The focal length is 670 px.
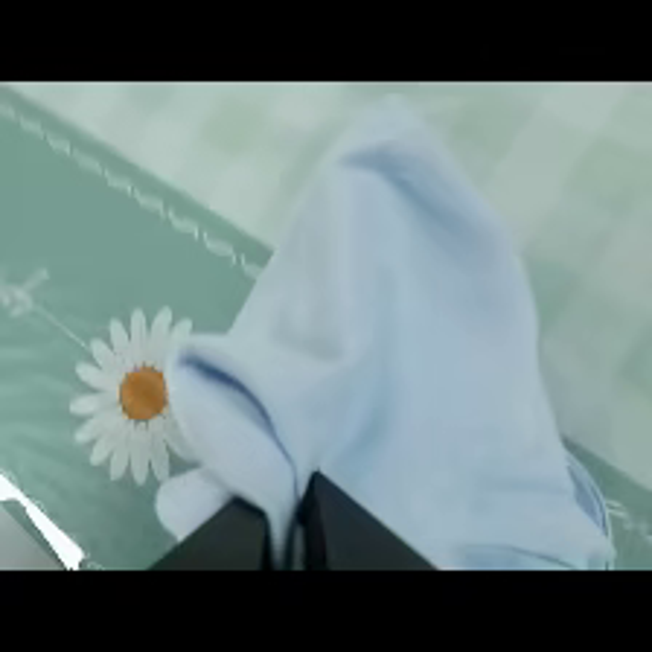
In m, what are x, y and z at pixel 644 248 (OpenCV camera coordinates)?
(0.192, -0.060, 0.355)

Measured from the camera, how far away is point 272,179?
452 mm

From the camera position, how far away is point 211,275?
0.445 meters

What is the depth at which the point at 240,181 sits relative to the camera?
0.461 meters

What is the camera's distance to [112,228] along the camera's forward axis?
47.8cm

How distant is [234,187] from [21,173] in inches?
6.97

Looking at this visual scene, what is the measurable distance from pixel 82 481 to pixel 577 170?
14.20 inches

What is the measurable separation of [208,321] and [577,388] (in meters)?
0.226

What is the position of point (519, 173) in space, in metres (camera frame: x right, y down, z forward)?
(0.137, -0.110, 0.387)

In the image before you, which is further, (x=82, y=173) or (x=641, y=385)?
(x=82, y=173)

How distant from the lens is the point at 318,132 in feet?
1.465

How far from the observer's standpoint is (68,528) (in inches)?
17.79

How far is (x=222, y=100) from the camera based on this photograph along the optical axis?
48.1 centimetres

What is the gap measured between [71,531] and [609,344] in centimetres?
35.3

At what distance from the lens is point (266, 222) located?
44.6 centimetres

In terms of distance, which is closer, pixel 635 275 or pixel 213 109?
pixel 635 275

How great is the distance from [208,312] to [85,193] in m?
0.142

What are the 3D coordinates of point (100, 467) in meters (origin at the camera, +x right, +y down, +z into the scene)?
(-0.122, 0.070, 0.446)

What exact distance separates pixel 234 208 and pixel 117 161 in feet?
0.340

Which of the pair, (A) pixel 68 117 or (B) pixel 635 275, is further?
(A) pixel 68 117

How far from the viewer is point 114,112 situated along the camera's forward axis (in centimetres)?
51.5
